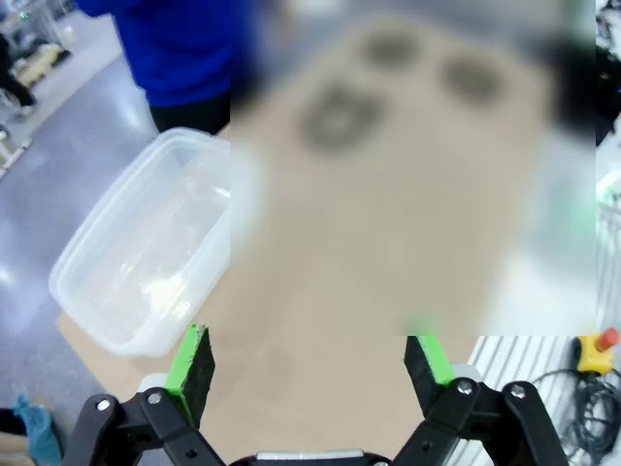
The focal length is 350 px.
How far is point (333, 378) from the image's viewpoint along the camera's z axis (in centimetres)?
43.9

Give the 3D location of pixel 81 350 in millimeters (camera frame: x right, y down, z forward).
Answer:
(-377, 185, 476)

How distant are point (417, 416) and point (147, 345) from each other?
351mm

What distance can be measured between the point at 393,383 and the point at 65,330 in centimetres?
54.2

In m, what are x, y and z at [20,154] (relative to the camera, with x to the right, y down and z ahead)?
(-2.474, -0.719, 2.221)

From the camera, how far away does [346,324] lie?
47.4cm

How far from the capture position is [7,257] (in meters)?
1.705

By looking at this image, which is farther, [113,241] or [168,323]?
[113,241]

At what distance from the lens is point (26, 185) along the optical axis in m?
2.008

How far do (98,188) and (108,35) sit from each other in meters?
2.559

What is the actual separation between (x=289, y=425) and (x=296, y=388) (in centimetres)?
5.1

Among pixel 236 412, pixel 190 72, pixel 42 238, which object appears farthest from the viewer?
pixel 42 238

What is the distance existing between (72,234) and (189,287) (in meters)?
1.801

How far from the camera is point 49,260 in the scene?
1655 mm

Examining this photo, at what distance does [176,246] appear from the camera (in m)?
0.549

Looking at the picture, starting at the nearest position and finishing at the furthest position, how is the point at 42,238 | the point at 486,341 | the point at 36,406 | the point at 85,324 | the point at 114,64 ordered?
the point at 85,324
the point at 486,341
the point at 36,406
the point at 42,238
the point at 114,64

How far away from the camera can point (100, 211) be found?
47.4 cm

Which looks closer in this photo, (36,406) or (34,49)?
(36,406)

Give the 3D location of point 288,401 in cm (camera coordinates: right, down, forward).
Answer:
(-2.8, 21.3, 42.8)

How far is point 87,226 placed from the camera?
46.1cm

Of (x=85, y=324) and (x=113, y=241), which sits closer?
(x=85, y=324)

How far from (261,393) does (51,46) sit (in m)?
4.658

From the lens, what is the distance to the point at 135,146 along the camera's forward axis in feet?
6.594
